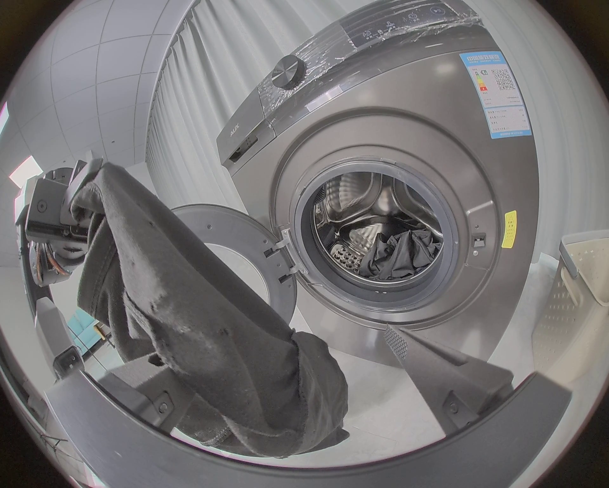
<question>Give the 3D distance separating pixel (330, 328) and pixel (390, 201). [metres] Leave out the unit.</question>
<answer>0.456</answer>
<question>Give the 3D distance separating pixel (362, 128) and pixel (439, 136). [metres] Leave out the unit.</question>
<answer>0.103</answer>
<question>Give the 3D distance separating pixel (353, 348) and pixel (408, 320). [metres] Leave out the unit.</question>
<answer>0.269</answer>
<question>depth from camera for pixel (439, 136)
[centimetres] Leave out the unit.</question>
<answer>14.3</answer>
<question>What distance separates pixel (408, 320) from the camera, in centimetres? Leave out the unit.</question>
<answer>30.9</answer>
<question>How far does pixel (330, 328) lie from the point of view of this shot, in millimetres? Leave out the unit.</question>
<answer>509</answer>
